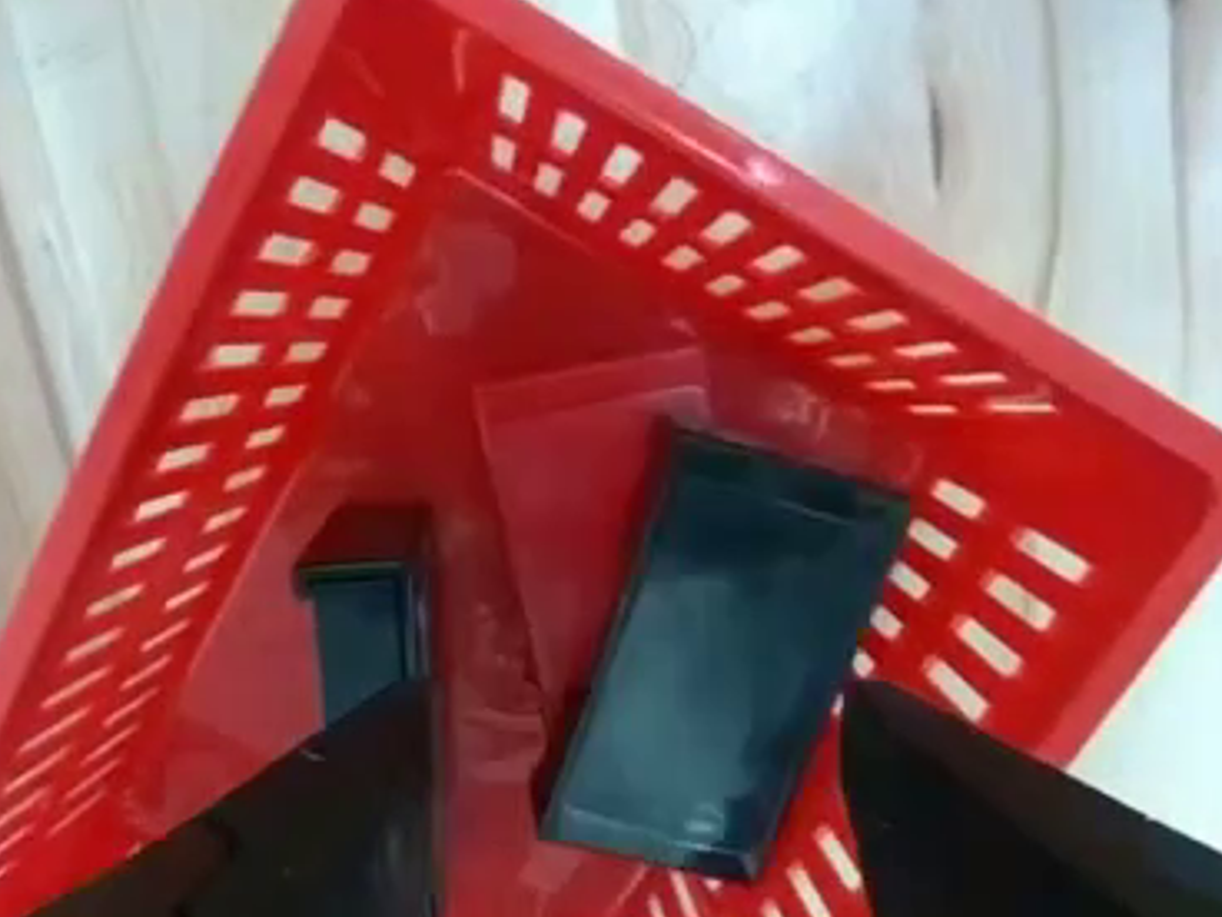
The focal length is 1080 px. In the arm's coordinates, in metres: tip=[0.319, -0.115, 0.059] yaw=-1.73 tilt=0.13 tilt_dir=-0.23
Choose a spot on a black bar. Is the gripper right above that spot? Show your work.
Black bar: at (722, 656)
Where the gripper would land: (615, 615)
Offset right in the picture: about 0.014 m
Offset up in the picture: about -0.006 m
Picture right, in the arm's axes = (cos(yaw), sin(yaw)) = (cos(-1.73), sin(-1.73)) = (-0.159, -0.987)
Picture up, in the arm's axes = (-sin(yaw), cos(yaw)) = (0.987, -0.159)
Move = offset right * picture right + offset up * picture up = 0.014 * (-0.159, -0.987) + (-0.006) * (0.987, -0.159) = (-0.008, -0.013) m
New position = tip + move = (0.319, -0.115) + (-0.008, -0.013) = (0.311, -0.128) m
Length of the move = sqrt((-0.008)^2 + (-0.013)^2) = 0.015 m
Lined up (within 0.02 m)? 0.015 < 0.02, so yes
